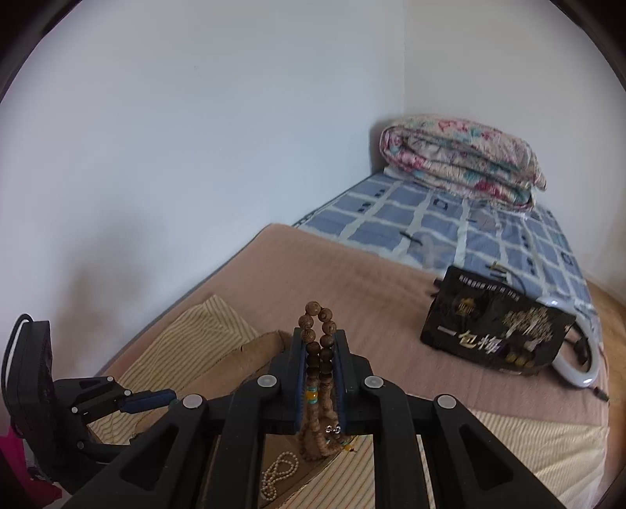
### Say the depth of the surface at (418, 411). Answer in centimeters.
6.2 centimeters

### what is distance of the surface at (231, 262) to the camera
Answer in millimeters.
518 millimeters

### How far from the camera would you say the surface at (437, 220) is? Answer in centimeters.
67.7 centimeters

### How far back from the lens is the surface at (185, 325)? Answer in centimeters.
38.6 centimeters

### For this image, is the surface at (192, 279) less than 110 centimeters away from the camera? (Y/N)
Y

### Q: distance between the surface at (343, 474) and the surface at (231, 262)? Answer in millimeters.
461 millimeters

